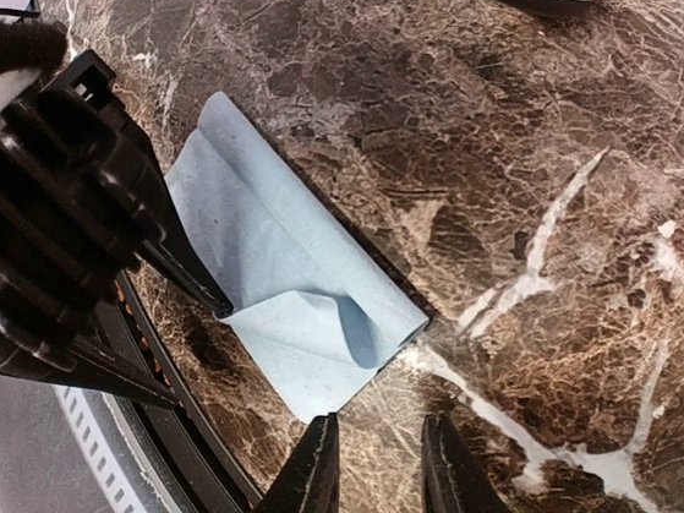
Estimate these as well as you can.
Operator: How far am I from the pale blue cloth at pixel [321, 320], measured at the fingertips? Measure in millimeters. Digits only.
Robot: 48
